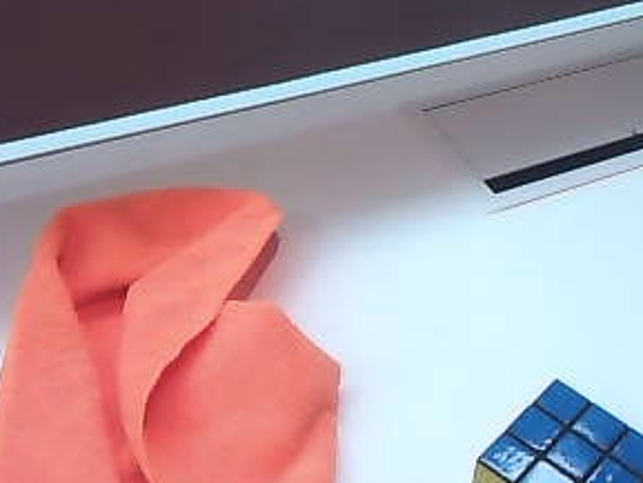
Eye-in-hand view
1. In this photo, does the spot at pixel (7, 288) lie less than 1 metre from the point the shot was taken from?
Yes
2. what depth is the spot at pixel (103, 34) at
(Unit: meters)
0.581 metres
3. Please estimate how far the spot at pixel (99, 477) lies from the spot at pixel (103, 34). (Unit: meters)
0.258 metres
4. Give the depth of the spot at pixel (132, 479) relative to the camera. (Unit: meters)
0.441 metres
